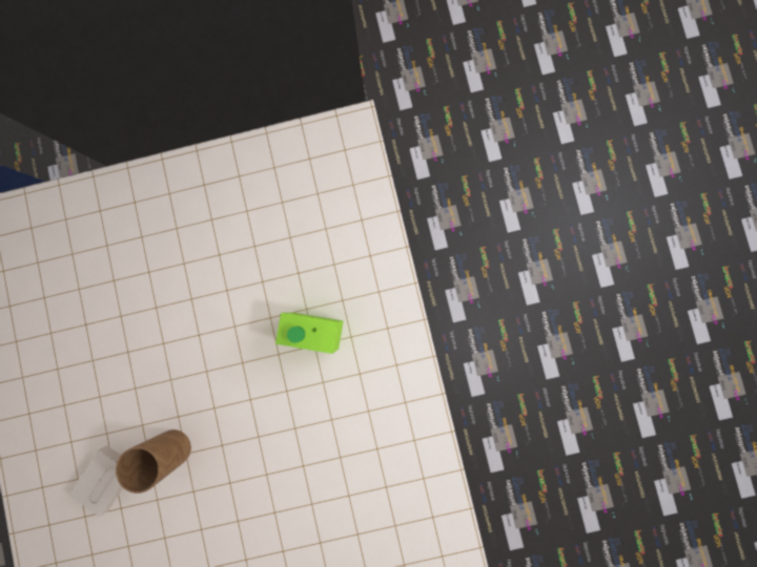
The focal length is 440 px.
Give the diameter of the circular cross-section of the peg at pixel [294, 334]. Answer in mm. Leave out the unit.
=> 20
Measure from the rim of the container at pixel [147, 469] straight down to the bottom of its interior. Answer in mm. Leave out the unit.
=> 78
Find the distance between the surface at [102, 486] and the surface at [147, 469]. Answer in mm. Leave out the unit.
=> 80
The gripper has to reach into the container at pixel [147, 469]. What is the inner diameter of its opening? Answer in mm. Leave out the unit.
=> 50
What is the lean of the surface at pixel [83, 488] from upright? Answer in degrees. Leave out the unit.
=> 90
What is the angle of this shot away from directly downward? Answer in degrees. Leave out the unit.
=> 4
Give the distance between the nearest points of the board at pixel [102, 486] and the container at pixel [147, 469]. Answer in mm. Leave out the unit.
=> 30
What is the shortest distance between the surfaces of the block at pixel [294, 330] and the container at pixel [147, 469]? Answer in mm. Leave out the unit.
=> 190
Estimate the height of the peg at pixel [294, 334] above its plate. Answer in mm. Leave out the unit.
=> 15
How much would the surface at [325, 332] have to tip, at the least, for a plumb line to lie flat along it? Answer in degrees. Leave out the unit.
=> 90
